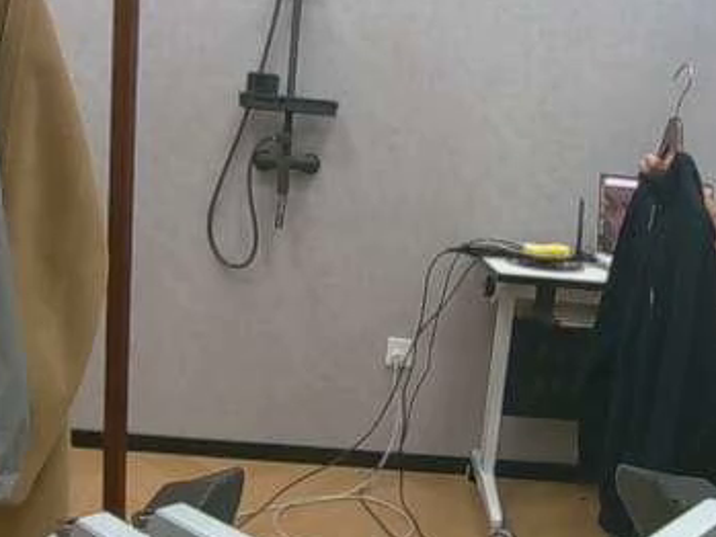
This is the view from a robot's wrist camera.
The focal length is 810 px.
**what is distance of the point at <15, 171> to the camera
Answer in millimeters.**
roughly 920 millimeters

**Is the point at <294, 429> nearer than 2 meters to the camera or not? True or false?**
false

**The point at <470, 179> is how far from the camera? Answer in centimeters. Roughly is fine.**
roughly 245 centimeters

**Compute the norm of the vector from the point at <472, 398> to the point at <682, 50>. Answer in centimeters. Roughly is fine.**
roughly 123 centimeters

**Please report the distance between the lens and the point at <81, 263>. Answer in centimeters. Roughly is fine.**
roughly 101 centimeters

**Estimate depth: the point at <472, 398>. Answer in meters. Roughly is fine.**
roughly 2.53 meters

